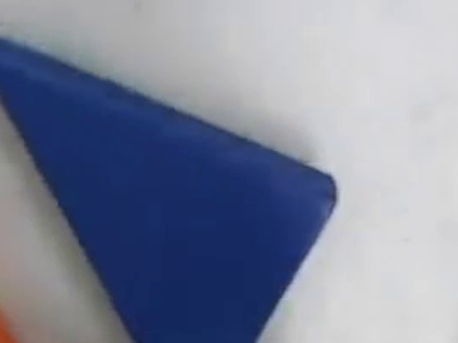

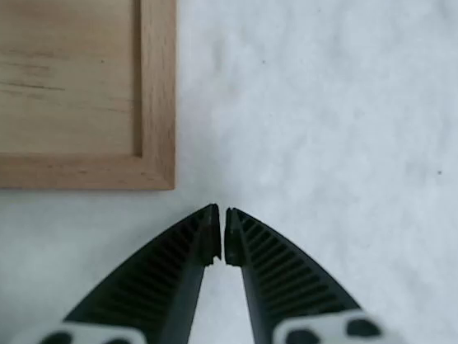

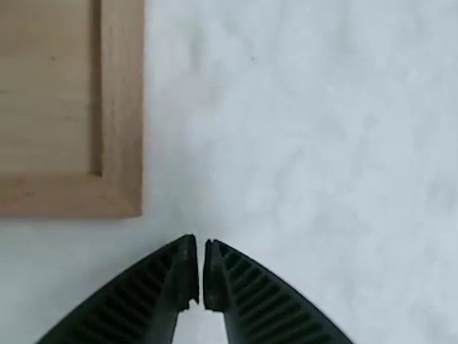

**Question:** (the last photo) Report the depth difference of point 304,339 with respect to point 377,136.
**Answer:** -3.7 centimetres.

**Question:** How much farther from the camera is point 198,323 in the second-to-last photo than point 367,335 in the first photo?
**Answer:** 2.7 centimetres.

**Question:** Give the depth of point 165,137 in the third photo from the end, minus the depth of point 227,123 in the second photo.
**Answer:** -2.9 centimetres.

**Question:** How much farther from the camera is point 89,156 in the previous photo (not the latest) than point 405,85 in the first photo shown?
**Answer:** 2.2 centimetres.

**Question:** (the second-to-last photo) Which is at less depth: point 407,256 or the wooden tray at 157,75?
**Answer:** The wooden tray at 157,75.

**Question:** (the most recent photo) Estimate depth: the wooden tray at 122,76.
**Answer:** 11.3 centimetres.

